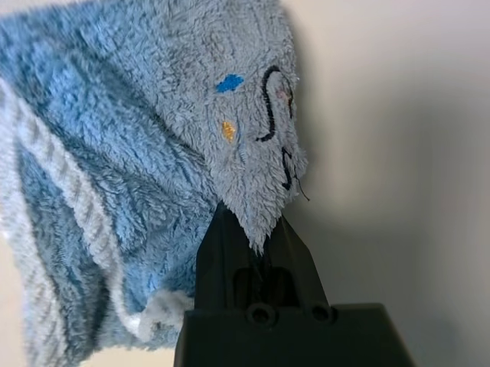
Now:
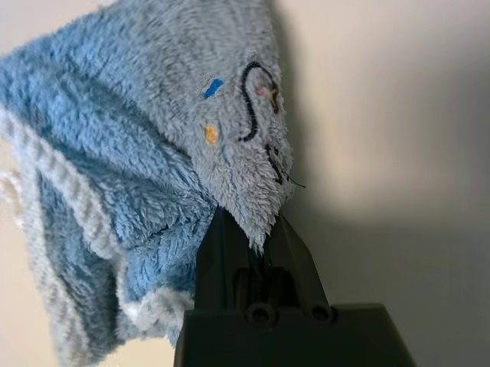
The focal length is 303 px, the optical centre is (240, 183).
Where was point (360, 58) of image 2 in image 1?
[367, 80]
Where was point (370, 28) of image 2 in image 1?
[378, 54]
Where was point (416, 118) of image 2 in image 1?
[409, 139]
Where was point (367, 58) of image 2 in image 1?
[372, 80]
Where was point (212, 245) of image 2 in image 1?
on the gripper
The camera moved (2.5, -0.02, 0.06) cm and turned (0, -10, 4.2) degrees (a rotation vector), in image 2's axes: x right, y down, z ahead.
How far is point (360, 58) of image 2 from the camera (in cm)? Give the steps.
Match in image 1: (367, 80)
Lens distortion: small
Corrected for the turn = (367, 80) rotated by (0, 10, -4.2) degrees = (426, 58)
Disparity in x = 426 - 360 = 66 px
Pixels from centre = 426 - 240 = 186 px
Depth = (focal length * move right - pixels from centre * move ahead) / disparity = (303 * 2.5 - 186 * 0.06) / 66 = (757.5 - 11.16) / 66 = 746.34 / 66 = 11.3 cm
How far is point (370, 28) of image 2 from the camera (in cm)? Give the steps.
Match in image 1: (378, 54)
Lens distortion: small
Corrected for the turn = (378, 54) rotated by (0, 10, -4.2) degrees = (437, 28)
Disparity in x = 437 - 370 = 67 px
Pixels from centre = 437 - 240 = 197 px
Depth = (focal length * move right - pixels from centre * move ahead) / disparity = (303 * 2.5 - 197 * 0.06) / 67 = (757.5 - 11.82) / 67 = 745.68 / 67 = 11.1 cm
